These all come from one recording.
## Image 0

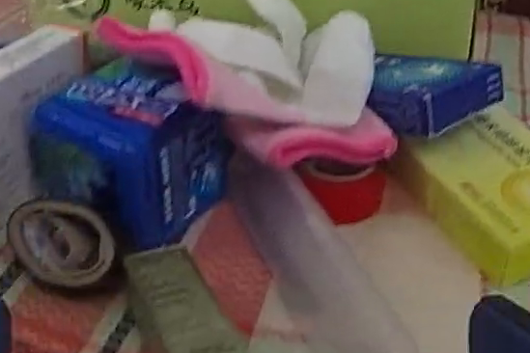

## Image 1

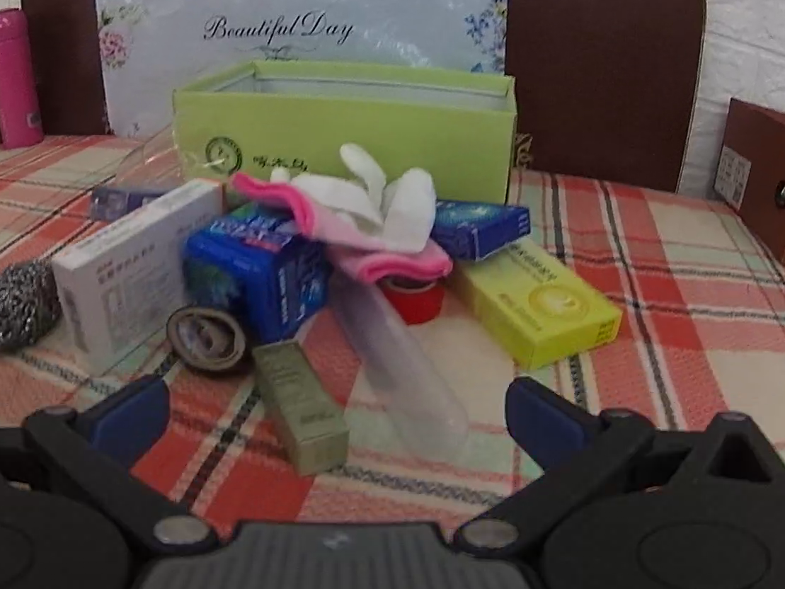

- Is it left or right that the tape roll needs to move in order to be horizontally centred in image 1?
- Right.
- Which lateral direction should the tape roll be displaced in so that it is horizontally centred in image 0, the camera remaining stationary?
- Right.
